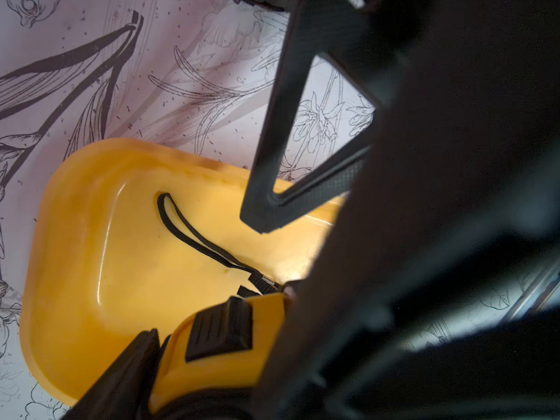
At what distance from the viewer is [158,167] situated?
19.1 centimetres

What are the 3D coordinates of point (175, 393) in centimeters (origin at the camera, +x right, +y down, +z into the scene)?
(-2.6, 4.3, 6.0)

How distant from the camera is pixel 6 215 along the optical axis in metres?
0.172

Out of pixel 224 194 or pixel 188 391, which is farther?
pixel 224 194

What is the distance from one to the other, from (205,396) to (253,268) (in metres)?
0.161

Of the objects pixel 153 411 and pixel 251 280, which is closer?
pixel 153 411

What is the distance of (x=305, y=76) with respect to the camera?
0.078 metres

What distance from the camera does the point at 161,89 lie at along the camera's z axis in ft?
0.623

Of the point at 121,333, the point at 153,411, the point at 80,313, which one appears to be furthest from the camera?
the point at 121,333

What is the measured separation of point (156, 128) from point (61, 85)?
0.079 m

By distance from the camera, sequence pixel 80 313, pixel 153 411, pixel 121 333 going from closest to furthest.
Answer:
pixel 153 411, pixel 80 313, pixel 121 333

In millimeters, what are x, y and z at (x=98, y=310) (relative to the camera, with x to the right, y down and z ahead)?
(-154, 80, 191)

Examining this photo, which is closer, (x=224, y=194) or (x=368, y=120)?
(x=224, y=194)

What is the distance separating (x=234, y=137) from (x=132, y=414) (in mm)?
182

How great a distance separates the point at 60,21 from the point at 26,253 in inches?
7.02

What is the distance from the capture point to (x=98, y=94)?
0.587 feet

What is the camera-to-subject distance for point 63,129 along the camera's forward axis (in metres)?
0.175

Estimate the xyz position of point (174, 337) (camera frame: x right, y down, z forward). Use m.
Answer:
(-0.032, 0.036, 0.072)

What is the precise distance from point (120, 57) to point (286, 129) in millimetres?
184

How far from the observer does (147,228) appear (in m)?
0.196

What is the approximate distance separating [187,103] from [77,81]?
88 mm

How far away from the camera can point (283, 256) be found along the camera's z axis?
0.226 metres

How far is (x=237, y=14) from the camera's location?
19.8 centimetres
